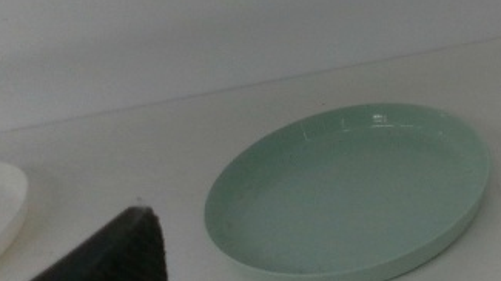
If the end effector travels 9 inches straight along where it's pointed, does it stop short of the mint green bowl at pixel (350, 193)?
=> Yes.
